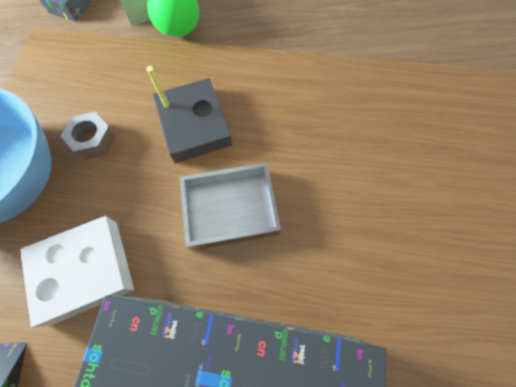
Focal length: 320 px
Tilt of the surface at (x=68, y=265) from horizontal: 0 deg
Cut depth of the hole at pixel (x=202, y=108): 0.7 centimetres
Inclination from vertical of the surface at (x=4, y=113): 20 deg
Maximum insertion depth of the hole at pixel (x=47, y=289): 0.6 centimetres
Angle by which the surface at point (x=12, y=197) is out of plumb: 13 deg
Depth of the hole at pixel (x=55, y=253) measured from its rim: 0.3 centimetres
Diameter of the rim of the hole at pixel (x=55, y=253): 1.6 centimetres
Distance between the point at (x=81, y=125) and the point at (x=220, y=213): 16.5 centimetres
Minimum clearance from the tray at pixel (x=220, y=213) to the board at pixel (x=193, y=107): 2.5 centimetres
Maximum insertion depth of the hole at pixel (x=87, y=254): 0.3 centimetres
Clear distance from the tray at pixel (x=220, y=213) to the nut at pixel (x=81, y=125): 8.6 centimetres
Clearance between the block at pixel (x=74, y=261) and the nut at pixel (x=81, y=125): 7.2 centimetres
